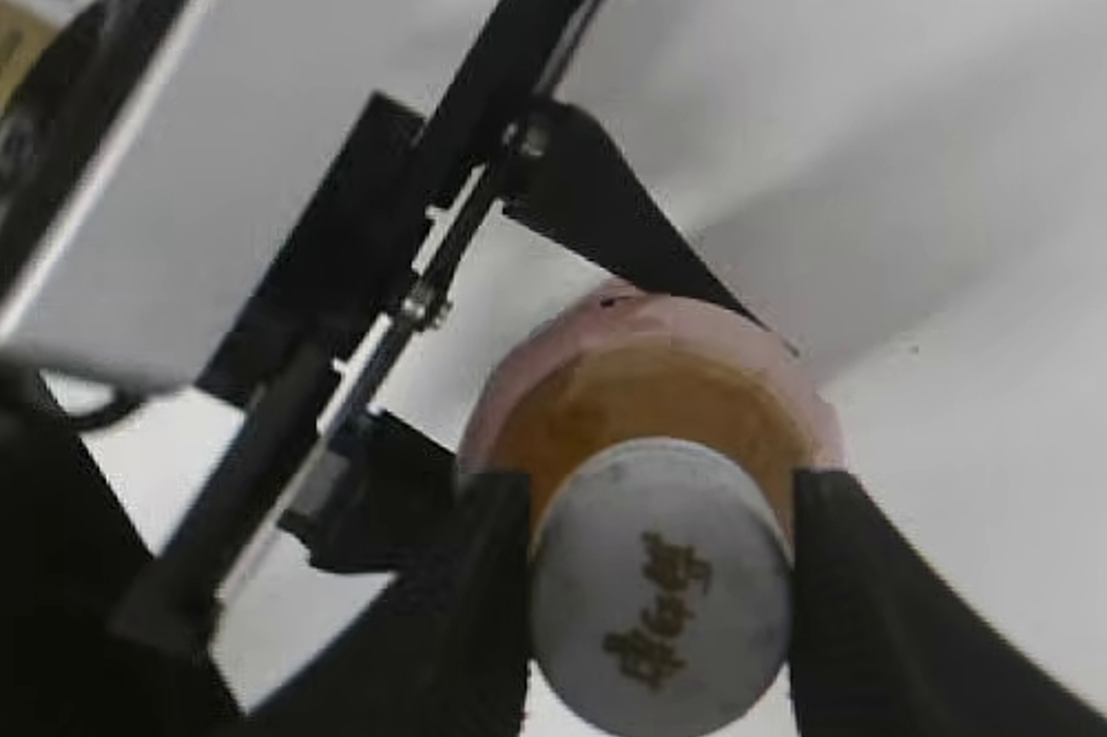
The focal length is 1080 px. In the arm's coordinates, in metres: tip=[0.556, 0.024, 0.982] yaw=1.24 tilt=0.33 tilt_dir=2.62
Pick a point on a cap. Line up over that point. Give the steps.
Cap: at (660, 596)
Where the gripper would land: (665, 554)
Offset right in the image: about 0.000 m
Offset up in the image: about -0.002 m
Image right, in the arm's axes = (cos(yaw), sin(yaw)) = (cos(1.24), sin(1.24)) = (0.325, 0.946)
Image up, in the arm's axes = (-sin(yaw), cos(yaw)) = (-0.946, 0.325)
Move = offset right * image right + offset up * image up = 0.000 * (0.325, 0.946) + (-0.002) * (-0.946, 0.325) = (0.002, -0.001) m
New position = tip + move = (0.556, 0.024) + (0.002, -0.001) = (0.558, 0.023) m
Distance to move = sqrt(0.002^2 + (-0.001)^2) = 0.002 m
Lined up before the move (within 0.02 m)? 0.002 < 0.02, so yes
